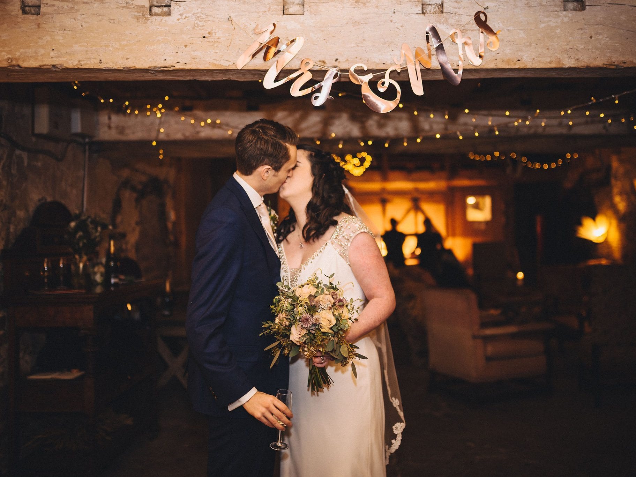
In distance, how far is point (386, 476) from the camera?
8.02 feet

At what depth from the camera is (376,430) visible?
2152mm

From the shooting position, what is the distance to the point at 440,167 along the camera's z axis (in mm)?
10677

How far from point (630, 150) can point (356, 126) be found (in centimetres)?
464

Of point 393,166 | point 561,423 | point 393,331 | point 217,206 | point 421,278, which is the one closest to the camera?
point 217,206

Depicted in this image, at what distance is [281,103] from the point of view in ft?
14.8

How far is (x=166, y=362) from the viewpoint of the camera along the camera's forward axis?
15.1 ft

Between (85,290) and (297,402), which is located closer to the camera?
(297,402)

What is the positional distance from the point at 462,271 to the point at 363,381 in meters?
4.14

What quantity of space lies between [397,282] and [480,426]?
2.63 metres

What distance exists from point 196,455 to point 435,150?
3.51 m

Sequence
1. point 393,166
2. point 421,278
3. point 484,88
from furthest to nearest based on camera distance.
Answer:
point 393,166 → point 421,278 → point 484,88

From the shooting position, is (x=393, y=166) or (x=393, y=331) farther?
(x=393, y=166)

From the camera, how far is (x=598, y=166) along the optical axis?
308 inches

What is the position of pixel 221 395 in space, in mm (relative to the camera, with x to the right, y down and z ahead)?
(-344, 561, 1689)

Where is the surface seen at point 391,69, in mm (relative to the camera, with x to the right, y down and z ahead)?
(346, -791, 2195)

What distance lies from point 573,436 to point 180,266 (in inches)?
228

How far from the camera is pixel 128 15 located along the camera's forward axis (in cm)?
226

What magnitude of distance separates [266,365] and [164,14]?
5.57ft

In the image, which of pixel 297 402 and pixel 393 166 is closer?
pixel 297 402

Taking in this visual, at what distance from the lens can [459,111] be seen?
443cm

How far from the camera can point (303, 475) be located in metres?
2.13

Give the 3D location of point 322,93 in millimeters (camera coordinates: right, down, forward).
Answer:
(23, -665, 2164)
